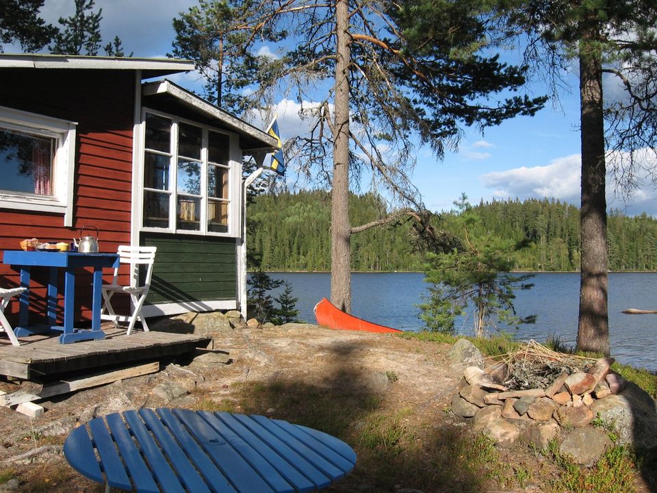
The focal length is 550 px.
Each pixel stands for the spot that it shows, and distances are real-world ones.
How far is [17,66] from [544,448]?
21.9ft

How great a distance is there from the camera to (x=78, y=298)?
7441 millimetres

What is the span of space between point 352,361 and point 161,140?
15.2ft

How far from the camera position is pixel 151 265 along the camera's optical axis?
23.9ft

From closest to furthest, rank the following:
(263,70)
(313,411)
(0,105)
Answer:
1. (313,411)
2. (0,105)
3. (263,70)

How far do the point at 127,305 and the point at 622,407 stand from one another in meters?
6.66

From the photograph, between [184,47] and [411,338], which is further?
[184,47]

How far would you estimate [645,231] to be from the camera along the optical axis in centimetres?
7906

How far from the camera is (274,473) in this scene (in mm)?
2443

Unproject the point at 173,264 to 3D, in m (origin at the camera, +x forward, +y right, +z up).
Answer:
(8.92, -2.51, -0.29)

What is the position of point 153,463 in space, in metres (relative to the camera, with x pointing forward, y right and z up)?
(2.47, -0.78, -0.97)

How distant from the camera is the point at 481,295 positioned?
14500 millimetres

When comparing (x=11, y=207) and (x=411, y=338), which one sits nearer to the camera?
(x=11, y=207)

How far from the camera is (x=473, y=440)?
4.94 meters

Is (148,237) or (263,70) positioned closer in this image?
(148,237)

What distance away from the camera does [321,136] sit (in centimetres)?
1455

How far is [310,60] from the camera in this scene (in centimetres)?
1567

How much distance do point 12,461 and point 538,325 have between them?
19401 mm

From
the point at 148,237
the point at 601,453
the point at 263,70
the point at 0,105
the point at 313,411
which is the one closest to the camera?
the point at 601,453

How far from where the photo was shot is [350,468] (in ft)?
8.41

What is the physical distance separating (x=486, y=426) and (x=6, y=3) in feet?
60.0

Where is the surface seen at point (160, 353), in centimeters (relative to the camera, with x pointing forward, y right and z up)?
(638, -194, -124)

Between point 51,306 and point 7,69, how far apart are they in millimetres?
2922
